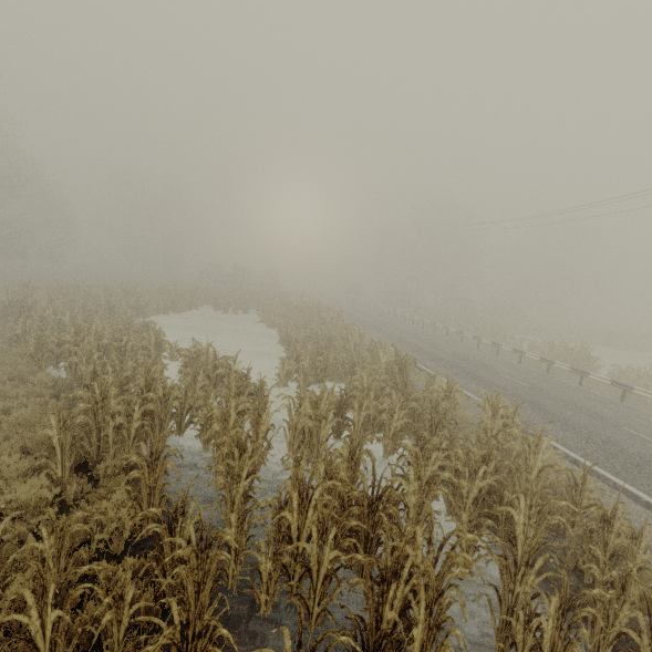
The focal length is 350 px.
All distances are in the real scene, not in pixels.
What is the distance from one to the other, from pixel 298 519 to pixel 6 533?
450cm

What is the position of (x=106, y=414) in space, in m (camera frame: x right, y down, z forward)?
(-4.03, 1.63, 6.65)

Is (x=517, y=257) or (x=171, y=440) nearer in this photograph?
(x=171, y=440)

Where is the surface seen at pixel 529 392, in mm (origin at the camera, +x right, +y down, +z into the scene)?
(8523, 2777, 14579)

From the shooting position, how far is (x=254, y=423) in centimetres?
741

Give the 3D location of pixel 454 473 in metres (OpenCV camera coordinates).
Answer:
(2.53, 2.89, 6.90)

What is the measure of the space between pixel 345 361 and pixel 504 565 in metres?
10.5

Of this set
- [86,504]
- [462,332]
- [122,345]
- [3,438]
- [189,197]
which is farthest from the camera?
[189,197]

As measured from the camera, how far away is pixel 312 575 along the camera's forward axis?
447cm

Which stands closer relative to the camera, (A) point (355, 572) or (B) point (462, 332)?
(A) point (355, 572)

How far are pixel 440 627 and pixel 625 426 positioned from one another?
40.4 ft

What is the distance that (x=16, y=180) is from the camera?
28958 mm

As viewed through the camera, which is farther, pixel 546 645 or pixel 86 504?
pixel 86 504

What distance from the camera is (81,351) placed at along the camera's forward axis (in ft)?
32.5

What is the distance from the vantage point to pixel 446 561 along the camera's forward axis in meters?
4.22

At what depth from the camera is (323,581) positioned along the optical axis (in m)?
4.34

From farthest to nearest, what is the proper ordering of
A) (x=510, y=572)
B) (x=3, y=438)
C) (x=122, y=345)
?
1. (x=122, y=345)
2. (x=3, y=438)
3. (x=510, y=572)

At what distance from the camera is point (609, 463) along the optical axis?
29.9ft

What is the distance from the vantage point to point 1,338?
1435 cm
